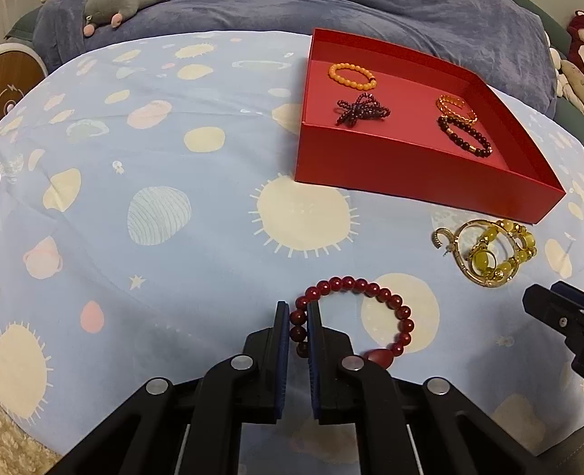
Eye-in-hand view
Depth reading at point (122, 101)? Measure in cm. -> 24.4cm.
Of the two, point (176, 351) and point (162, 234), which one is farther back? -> Point (162, 234).
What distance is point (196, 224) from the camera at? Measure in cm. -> 16.4cm.
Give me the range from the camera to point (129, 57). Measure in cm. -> 32.6cm.
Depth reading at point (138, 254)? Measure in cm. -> 14.9cm.
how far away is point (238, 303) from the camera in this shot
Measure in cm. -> 14.0cm.
